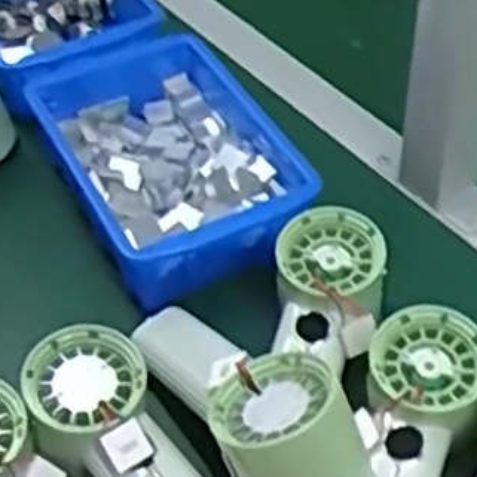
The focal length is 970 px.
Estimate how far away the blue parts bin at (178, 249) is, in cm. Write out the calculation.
Opposite edges: (115, 49), (239, 268)
Actual span ≈ 17.3 cm
Span in pixels = sqrt((239 - 115)^2 + (268 - 49)^2) = 252 px
Distance = focal length * actual span / span in pixels = 970 * 17.3 / 252 = 66.6 cm
